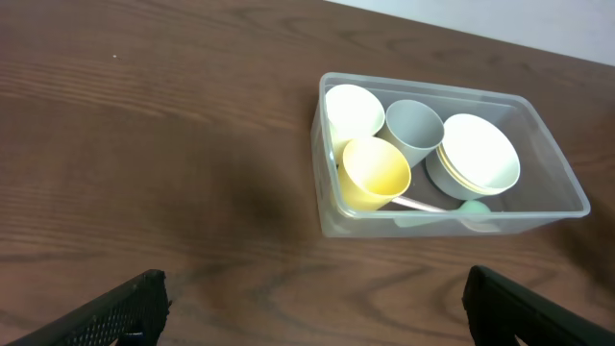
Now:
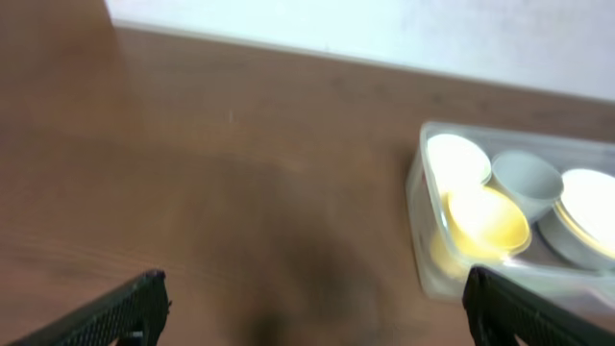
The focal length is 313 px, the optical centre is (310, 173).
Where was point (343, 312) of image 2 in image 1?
[250, 261]
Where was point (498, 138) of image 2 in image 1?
[392, 88]
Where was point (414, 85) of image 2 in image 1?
[325, 20]
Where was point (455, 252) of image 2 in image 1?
[343, 205]
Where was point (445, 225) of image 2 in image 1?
[337, 179]
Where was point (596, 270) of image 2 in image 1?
[464, 201]
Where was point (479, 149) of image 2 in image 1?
[375, 98]
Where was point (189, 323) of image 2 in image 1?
[93, 293]
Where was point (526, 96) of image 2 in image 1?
[429, 35]
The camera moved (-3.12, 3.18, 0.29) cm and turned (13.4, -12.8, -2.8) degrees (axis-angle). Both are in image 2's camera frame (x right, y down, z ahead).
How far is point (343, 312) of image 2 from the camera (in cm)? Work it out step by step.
In image 1: (250, 261)
Lens distortion: small
Without the rotation = (250, 261) rotated by (-13.4, 12.8, 2.8) degrees = (312, 343)
Shift in x = 312 - 343 = -31 px
Pixels from centre = 312 - 310 = 2 px
Depth = (focal length × move right - pixels from centre × move ahead) / shift = (313 × (-3.12) - 2 × 0.29) / (-31) = (-976.56 - 0.58) / (-31) = -977.14 / (-31) = 31.5 cm
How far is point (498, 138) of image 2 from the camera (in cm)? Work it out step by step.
In image 1: (392, 88)
Lens distortion: small
Without the rotation = (392, 88) rotated by (-13.4, 12.8, 2.8) degrees = (471, 165)
Shift in x = 471 - 498 = -27 px
Pixels from centre = 471 - 310 = 161 px
Depth = (focal length × move right - pixels from centre × move ahead) / shift = (313 × (-3.12) - 161 × 0.29) / (-27) = (-976.56 - 46.69) / (-27) = -1023.25 / (-27) = 37.9 cm
